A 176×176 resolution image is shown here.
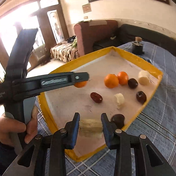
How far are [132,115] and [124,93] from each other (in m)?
0.060

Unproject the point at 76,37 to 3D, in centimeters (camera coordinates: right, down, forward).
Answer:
(-18.4, -82.4, 116.2)

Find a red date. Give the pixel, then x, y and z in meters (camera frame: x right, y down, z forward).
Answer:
(96, 97), at (0.018, 0.021, 0.180)

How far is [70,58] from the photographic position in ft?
5.415

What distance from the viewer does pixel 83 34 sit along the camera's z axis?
1.060 m

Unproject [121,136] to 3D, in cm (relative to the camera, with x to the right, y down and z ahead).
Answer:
(3.2, 4.5, 6.4)

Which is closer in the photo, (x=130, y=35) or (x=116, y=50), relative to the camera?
(x=116, y=50)

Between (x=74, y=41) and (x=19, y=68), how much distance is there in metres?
2.054

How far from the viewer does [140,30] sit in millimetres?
986

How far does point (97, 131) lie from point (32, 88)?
97 millimetres

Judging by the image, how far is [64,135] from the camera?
0.069 meters

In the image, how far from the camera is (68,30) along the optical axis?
101.49 inches

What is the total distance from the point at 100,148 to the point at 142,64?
278 millimetres

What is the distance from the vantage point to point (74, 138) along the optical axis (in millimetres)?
75

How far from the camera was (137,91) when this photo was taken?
193 mm

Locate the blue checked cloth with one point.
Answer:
(165, 121)

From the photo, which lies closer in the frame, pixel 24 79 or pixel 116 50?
pixel 24 79

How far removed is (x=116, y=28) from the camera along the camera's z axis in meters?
1.327
